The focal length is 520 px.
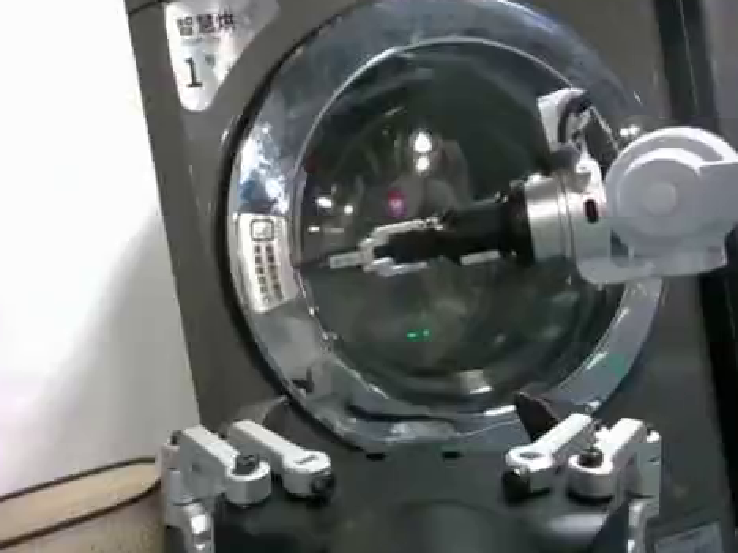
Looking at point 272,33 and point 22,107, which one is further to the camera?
point 22,107

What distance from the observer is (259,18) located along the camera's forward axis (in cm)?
57.3

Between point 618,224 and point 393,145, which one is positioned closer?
point 618,224

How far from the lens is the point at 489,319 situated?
65.3 centimetres

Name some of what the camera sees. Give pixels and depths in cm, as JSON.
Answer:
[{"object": "white wall", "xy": [21, 257], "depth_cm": 137.1}]

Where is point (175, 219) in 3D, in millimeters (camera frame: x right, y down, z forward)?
(-220, -65, 595)

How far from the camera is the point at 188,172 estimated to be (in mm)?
579

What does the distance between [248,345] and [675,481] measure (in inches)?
22.77

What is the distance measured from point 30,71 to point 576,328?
1500 mm

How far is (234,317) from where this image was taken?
0.575m

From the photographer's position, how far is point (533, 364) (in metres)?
0.632

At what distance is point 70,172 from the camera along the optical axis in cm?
139.2

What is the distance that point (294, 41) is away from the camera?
57.8 centimetres

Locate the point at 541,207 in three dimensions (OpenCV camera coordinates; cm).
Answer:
(12.9, -5.2, 38.6)

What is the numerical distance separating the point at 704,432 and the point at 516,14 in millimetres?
586

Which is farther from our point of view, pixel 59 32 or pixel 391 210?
pixel 59 32

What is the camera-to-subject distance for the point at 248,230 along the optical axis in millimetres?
570

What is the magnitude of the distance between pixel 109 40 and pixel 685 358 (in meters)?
1.534
